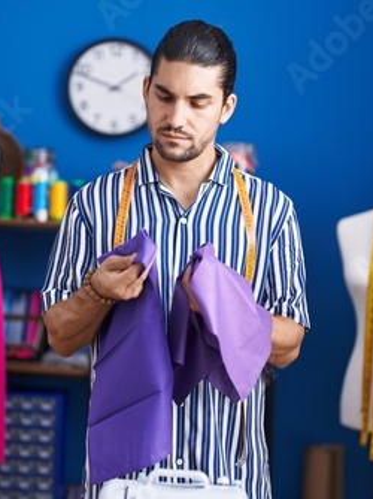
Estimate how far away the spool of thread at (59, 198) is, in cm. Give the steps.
Endpoints: (59, 179), (58, 222)
Physical size ≈ 18.3 cm
Size in the image = sqrt((59 - 58)^2 + (222 - 179)^2) = 43 px
Focal length ≈ 980 px
Depth = focal length * physical size / size in the image = 980 * 18.3 / 43 = 417.1 cm
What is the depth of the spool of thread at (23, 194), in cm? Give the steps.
Endpoints: (24, 176), (23, 217)
Physical size ≈ 17.7 cm
Size in the image = sqrt((24 - 23)^2 + (217 - 176)^2) = 41 px
Depth = focal length * physical size / size in the image = 980 * 17.7 / 41 = 423.1 cm
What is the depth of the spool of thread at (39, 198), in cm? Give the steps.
Endpoints: (41, 180), (41, 221)
Physical size ≈ 17.7 cm
Size in the image = 221 - 180 = 41 px
Depth = focal length * physical size / size in the image = 980 * 17.7 / 41 = 423.1 cm
